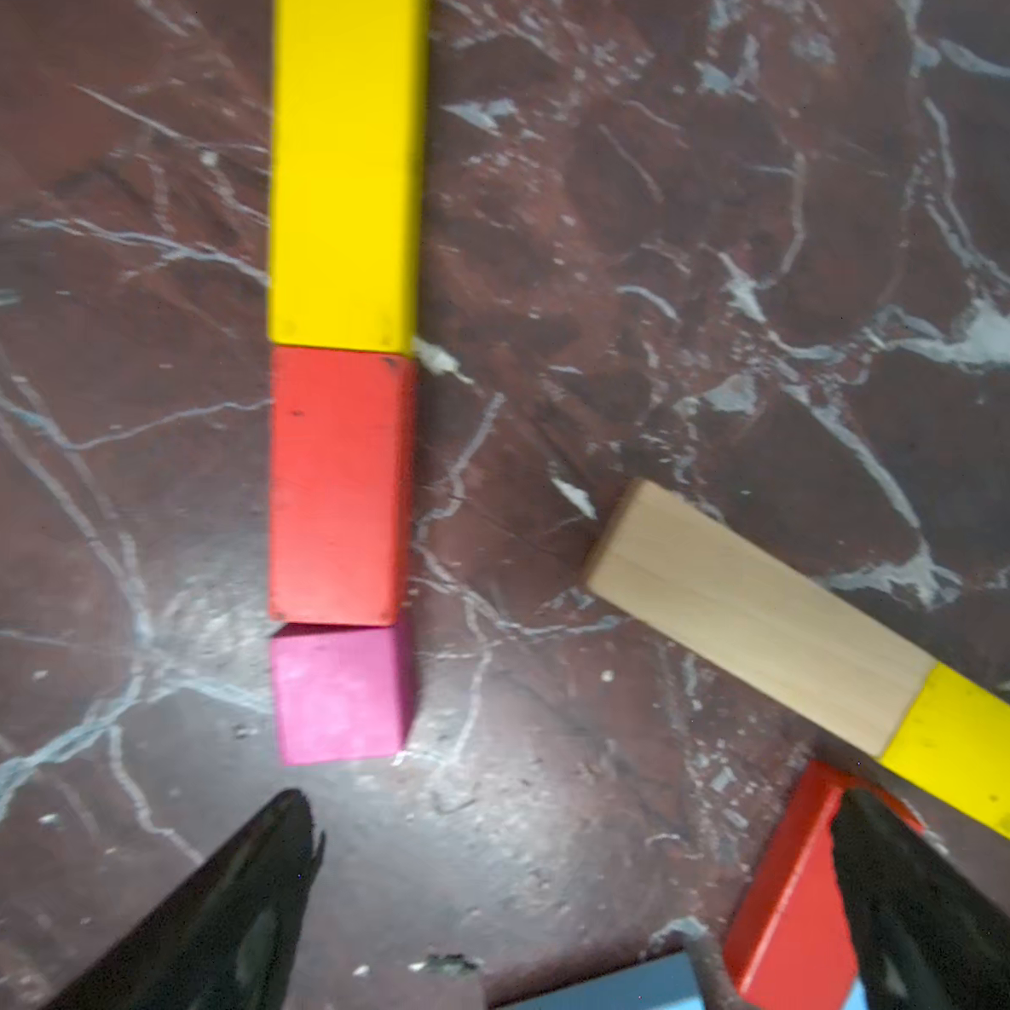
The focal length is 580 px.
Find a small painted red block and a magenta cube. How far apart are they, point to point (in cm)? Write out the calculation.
Small painted red block: pixel (342, 415), depth ≈ 13.3 cm
Magenta cube: pixel (342, 671), depth ≈ 13.8 cm
Offset in the image plane ≈ 5.7 cm
Depth offset = 13.8 - 13.3 = 0.5 cm
Total distance = √(offset in the image plane² + depth offset²) = √(5.7² + 0.5²) = 5.7 cm
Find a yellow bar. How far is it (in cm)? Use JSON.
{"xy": [967, 748], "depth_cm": 15.3}
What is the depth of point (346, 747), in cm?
14.0
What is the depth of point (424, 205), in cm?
14.5
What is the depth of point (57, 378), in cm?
14.1
